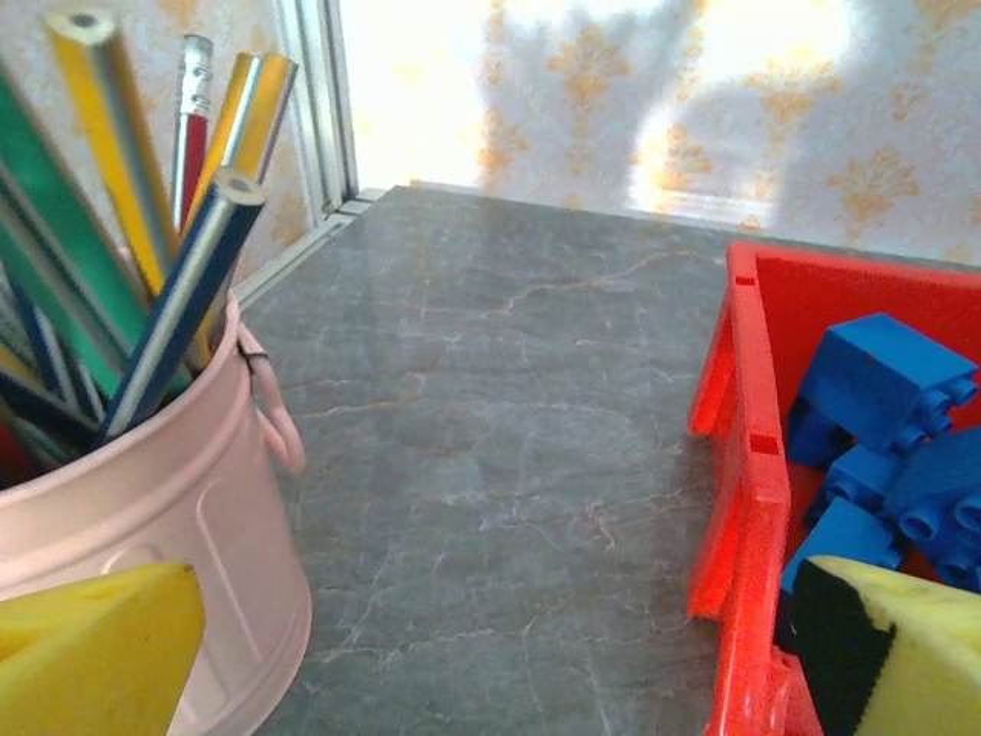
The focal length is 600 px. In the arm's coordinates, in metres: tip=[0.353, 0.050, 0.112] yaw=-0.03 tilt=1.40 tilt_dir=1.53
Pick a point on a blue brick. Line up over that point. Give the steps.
Blue brick: pixel (880, 379)
Spot straight below the gripper: below the image
Gap right in the image ≈ 0.136 m
Gap up in the image ≈ 0.112 m
Image right, in the arm's axes = (cos(yaw), sin(yaw)) = (cos(-0.03), sin(-0.03)) = (1.000, -0.030)
Image up, in the arm's axes = (-sin(yaw), cos(yaw)) = (0.030, 1.000)
Move = gap right × image right + gap up × image up = 0.136 × (1.000, -0.030) + 0.112 × (0.030, 1.000) = (0.139, 0.108) m
Target = tip + move = (0.353, 0.050) + (0.139, 0.108) = (0.492, 0.158) m
Distance to move = √(0.139² + 0.108²) = 0.176 m
Lined up before moving (within 0.02 m)? 0.176 ≥ 0.02, so no
